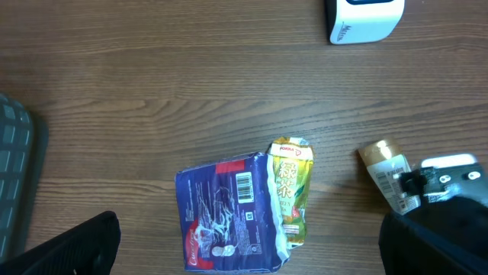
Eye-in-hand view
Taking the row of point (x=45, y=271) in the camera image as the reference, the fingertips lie above it.
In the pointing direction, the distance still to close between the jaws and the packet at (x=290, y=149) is 21.7 centimetres.
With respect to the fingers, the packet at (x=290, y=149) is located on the right.
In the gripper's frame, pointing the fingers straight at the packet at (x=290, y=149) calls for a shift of 6.1 centimetres right and 8.5 centimetres down.
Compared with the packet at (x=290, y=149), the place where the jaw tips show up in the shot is lower.
